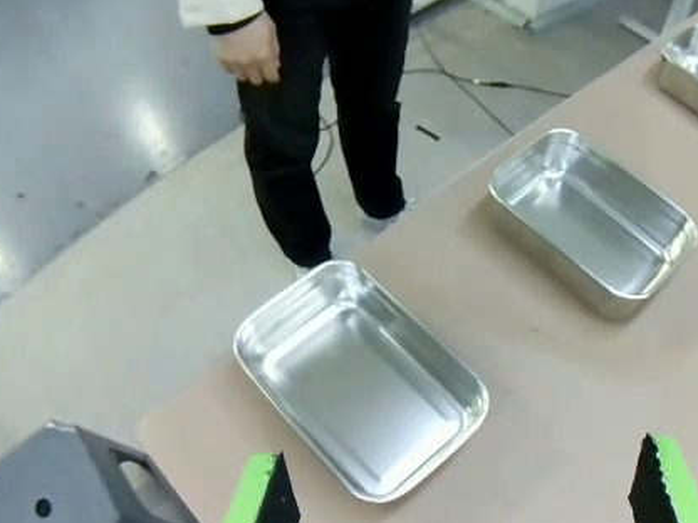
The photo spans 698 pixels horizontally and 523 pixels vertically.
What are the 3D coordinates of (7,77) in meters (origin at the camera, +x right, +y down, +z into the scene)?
(-1.524, -0.822, 2.328)

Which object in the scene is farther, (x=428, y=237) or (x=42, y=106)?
(x=42, y=106)

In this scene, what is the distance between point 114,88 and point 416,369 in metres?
2.08

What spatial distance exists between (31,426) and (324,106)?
4.374ft

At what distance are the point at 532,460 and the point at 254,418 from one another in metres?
0.23

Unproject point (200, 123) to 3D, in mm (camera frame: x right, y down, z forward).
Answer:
(-510, -472, 2005)

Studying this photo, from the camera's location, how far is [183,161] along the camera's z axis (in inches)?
75.58

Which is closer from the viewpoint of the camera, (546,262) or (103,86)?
(546,262)

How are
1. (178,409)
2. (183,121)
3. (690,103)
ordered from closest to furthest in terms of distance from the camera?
(178,409)
(690,103)
(183,121)

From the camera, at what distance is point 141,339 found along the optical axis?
5.202ft

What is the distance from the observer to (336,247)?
164.5 centimetres

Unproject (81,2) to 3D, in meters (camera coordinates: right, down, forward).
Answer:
(-1.317, -1.256, 2.583)

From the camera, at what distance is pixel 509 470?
45.2cm

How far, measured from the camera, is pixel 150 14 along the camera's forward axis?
2431 millimetres

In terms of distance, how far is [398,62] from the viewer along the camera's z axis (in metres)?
1.21

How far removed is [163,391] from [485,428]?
1.20m

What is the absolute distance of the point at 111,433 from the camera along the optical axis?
144.3 cm

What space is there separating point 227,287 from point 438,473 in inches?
49.76

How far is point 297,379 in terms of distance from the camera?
505 mm

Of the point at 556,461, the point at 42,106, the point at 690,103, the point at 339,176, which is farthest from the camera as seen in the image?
the point at 42,106

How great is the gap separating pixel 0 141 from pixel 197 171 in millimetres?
937

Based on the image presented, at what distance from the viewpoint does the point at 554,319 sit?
522mm

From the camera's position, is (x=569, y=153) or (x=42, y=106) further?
(x=42, y=106)
